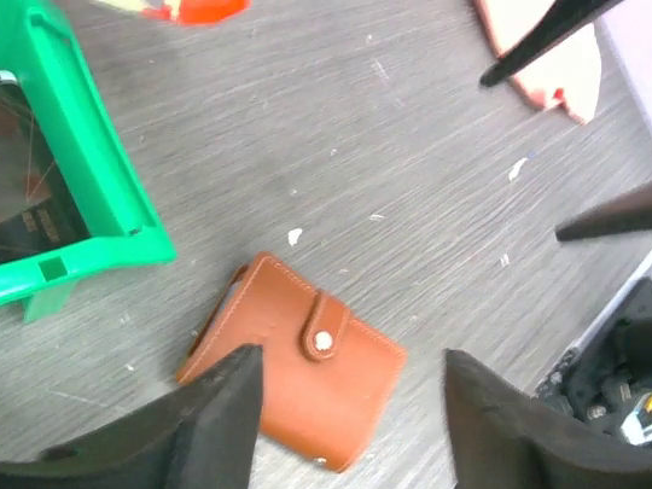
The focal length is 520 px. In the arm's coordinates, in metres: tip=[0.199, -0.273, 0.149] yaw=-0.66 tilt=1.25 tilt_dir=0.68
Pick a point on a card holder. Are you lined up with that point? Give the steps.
Card holder: pixel (332, 361)
Where the gripper would land if it went straight down: (197, 397)
Error right in the picture ~ 0.062 m
Error up in the picture ~ 0.021 m
Picture right, in the arm's axes = (cos(yaw), sin(yaw)) = (cos(-0.66), sin(-0.66)) = (0.790, -0.613)
Picture up, in the arm's axes = (-sin(yaw), cos(yaw)) = (0.613, 0.790)
Move = error right * picture right + error up * picture up = 0.062 * (0.790, -0.613) + 0.021 * (0.613, 0.790) = (0.062, -0.021) m
New position = tip + move = (0.199, -0.273) + (0.062, -0.021) = (0.261, -0.294) m
Length of the move = sqrt(0.062**2 + (-0.021)**2) = 0.065 m
Lined up (within 0.02 m)? 0.065 >= 0.02, so no
